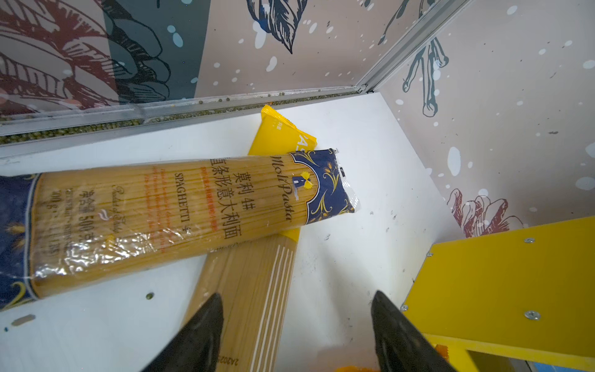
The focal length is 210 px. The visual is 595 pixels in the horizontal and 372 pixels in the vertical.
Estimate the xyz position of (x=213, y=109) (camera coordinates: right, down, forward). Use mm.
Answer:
(-125, -101, 316)

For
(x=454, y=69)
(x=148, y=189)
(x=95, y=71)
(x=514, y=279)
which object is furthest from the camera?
(x=454, y=69)

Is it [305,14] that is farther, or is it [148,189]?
[305,14]

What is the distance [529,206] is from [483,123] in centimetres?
18.9

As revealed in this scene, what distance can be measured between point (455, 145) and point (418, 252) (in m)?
0.281

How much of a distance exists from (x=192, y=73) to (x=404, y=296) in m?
0.414

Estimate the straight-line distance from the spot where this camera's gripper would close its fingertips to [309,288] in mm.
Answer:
159

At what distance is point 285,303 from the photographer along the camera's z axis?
199mm

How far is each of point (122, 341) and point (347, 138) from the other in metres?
0.369

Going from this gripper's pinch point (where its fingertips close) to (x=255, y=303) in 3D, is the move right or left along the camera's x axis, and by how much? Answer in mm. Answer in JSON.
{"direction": "left", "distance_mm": 35}

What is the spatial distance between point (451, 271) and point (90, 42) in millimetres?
490

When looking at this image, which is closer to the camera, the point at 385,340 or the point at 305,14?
the point at 385,340

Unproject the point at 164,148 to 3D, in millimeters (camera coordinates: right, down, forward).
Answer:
(-133, -31, 211)

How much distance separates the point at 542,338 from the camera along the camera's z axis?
6.92 inches

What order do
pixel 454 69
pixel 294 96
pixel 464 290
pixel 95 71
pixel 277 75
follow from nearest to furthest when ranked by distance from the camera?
pixel 95 71, pixel 464 290, pixel 277 75, pixel 294 96, pixel 454 69

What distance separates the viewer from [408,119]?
1.788 feet

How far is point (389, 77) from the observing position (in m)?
0.542

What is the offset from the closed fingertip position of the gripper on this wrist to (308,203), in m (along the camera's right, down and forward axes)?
(0.013, -0.029, 0.122)

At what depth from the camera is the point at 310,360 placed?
0.211 metres

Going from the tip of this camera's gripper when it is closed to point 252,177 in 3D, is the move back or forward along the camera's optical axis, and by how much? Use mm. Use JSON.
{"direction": "forward", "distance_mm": 105}

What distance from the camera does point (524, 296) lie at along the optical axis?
21.4 cm

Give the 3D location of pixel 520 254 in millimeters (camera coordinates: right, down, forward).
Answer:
(283, 87, 263)

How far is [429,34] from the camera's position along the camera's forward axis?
1.491ft

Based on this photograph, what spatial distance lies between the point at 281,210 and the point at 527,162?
0.534 meters

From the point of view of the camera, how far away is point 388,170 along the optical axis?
42.1cm

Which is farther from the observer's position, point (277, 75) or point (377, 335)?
point (277, 75)

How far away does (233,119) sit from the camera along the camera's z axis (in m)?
0.267
